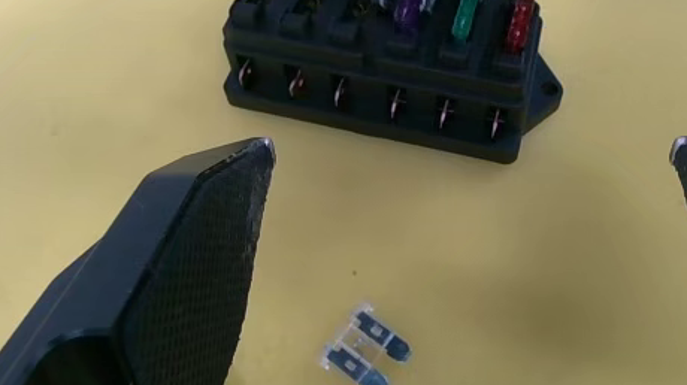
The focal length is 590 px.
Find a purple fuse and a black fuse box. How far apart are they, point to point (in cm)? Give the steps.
Purple fuse: at (406, 15), depth ≈ 16.9 cm
Black fuse box: at (320, 55), depth ≈ 17.4 cm
Offset in the image plane ≈ 2.8 cm
Depth offset = 17.4 − 16.9 = 0.5 cm
Straight-line distance = √(offset in the image plane² + depth offset²) = √(2.8² + 0.5²) = 2.8 cm
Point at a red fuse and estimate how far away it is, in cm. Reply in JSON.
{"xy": [518, 26], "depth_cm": 16.3}
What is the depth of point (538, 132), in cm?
18.6
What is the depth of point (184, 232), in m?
0.067
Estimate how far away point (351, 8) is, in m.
0.180
